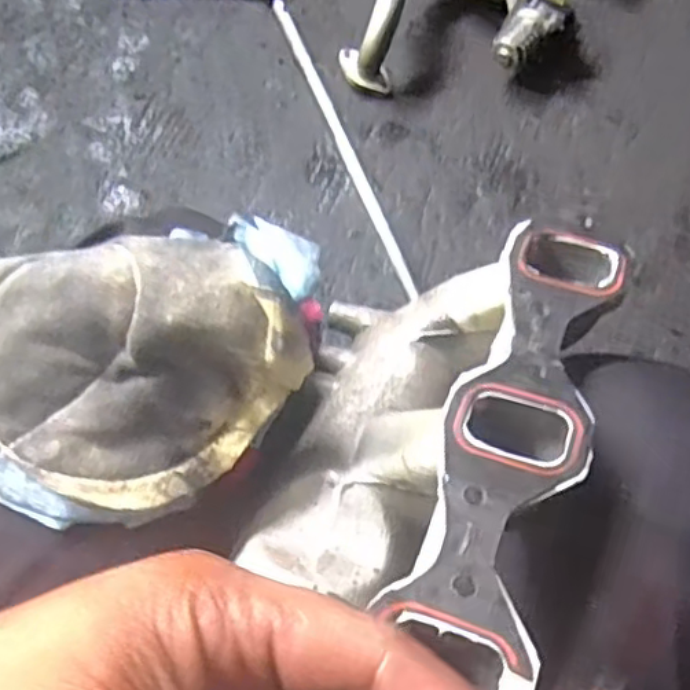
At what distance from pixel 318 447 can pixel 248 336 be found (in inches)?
3.69

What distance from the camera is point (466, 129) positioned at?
1.00 meters

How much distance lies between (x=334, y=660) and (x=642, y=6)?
114.6 centimetres

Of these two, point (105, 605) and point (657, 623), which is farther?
point (657, 623)

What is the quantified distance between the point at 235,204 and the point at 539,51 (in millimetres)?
440

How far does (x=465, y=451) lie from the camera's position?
32.2 centimetres

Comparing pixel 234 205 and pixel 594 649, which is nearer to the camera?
pixel 594 649

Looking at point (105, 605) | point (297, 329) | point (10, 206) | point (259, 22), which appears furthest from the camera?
point (259, 22)

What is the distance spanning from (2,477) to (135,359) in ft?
0.26

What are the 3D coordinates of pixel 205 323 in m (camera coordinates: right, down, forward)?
(-0.055, -0.008, 0.316)

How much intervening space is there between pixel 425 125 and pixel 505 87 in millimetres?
123

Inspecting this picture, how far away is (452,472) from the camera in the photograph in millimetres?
316

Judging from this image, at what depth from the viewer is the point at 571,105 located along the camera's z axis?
3.383ft

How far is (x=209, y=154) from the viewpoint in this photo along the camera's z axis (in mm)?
961

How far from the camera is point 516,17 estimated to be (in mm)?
1010

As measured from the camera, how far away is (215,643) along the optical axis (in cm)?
17.0

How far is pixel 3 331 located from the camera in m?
0.34

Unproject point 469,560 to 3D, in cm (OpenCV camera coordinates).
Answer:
(4.6, 7.9, 29.5)

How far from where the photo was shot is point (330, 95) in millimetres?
998

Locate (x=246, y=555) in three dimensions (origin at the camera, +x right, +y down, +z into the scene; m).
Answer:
(-0.044, 0.093, 0.351)

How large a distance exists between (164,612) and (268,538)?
0.623 feet

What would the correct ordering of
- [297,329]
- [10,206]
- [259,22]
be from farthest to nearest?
1. [259,22]
2. [10,206]
3. [297,329]

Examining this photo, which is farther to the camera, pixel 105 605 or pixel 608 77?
pixel 608 77
